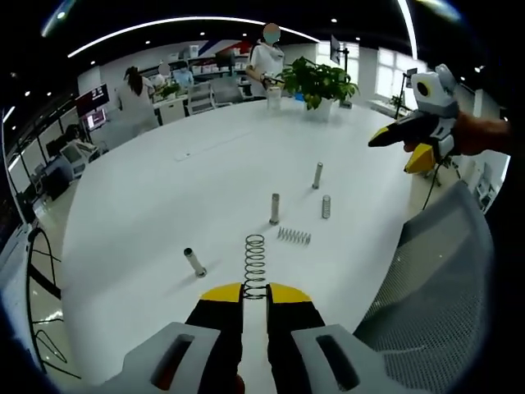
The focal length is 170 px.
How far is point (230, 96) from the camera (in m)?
1.996
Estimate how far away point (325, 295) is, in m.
0.197
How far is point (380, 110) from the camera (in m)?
2.200
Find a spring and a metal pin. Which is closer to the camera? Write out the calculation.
Spring: at (287, 234), depth ≈ 27.5 cm
Metal pin: at (199, 270), depth ≈ 21.3 cm
Compare the depths: 21.3 < 27.5
Closer to the camera: metal pin
